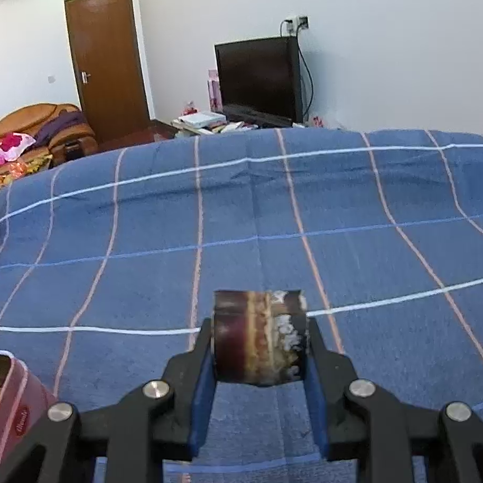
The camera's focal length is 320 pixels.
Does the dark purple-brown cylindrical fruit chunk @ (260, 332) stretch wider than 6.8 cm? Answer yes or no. no
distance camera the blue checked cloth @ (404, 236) 26 cm
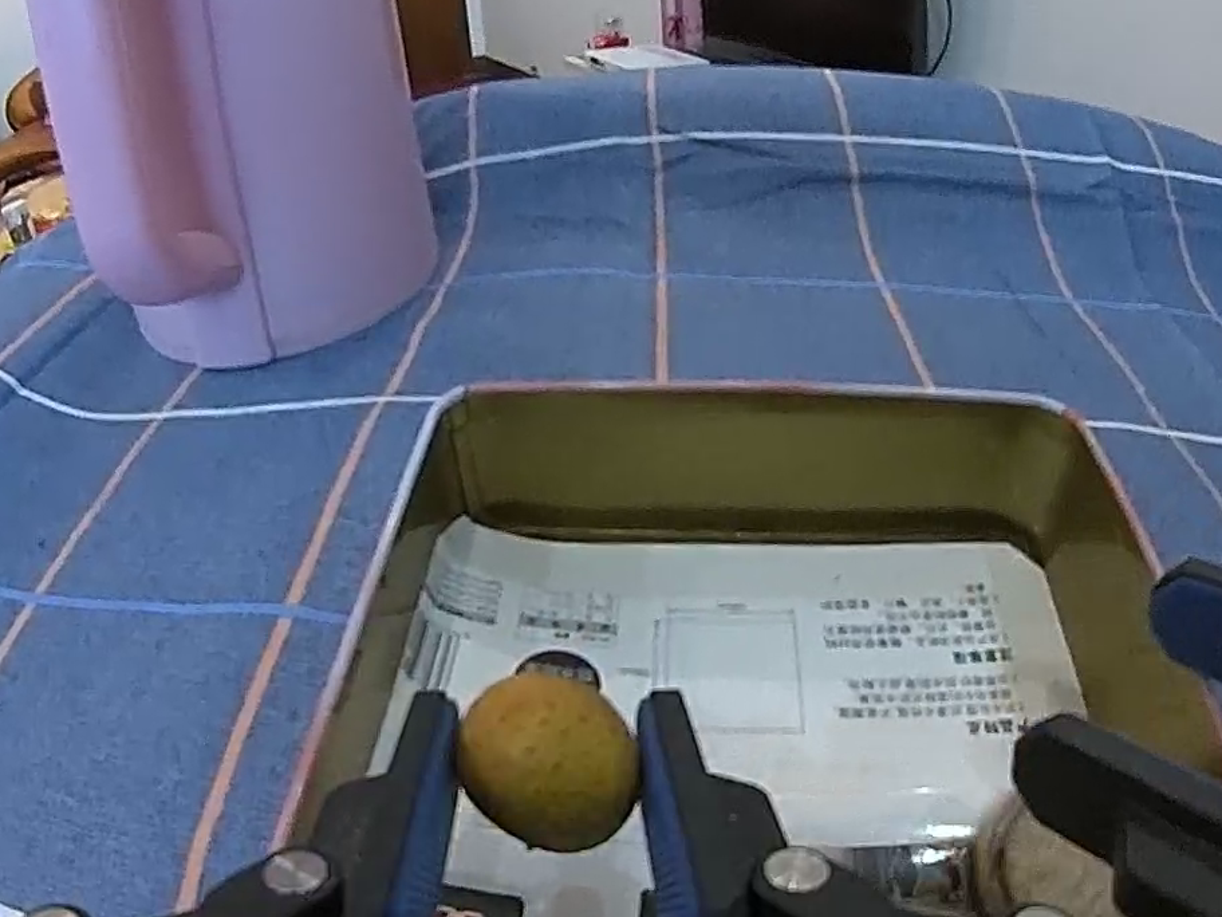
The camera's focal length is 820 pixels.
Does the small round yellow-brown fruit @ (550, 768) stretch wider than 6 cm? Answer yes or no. no
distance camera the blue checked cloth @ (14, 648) 19 cm
